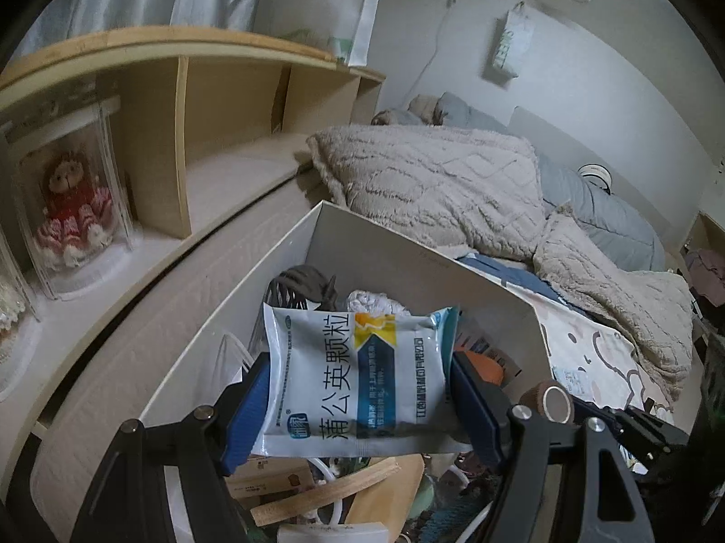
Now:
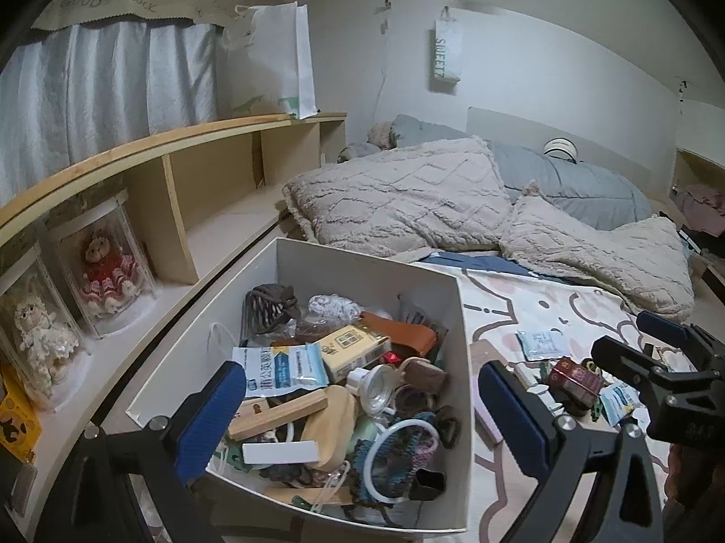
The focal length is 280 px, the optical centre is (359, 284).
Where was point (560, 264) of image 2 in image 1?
[589, 297]
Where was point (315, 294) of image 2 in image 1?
[357, 289]
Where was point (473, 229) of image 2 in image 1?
[511, 236]
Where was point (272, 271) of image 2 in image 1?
[305, 246]
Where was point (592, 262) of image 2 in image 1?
[617, 303]
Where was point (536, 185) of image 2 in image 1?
[570, 205]
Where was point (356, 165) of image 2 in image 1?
[401, 132]
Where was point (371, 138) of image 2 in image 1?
[412, 108]
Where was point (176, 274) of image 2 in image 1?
[162, 221]
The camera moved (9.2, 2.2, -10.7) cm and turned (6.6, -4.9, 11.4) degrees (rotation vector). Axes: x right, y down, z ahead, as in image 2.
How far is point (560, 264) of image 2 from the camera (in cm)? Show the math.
Match in image 1: (589, 297)
Lens distortion: too large to triangulate
Estimated depth: about 55.7 cm
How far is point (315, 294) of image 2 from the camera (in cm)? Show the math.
Match in image 1: (357, 289)
Lens distortion: small
Without the rotation = (357, 289) rotated by (-6.6, 4.9, -11.4) degrees = (385, 319)
Parallax in x = 385 - 315 = 70 px
Pixels from centre = 385 - 359 = 26 px
Depth = (focal length * move right - pixels from centre * move ahead) / parallax = (280 * 9.2 - 26 * (-10.7)) / 70 = (2576 - (-278.2)) / 70 = 2854.2 / 70 = 40.8 cm
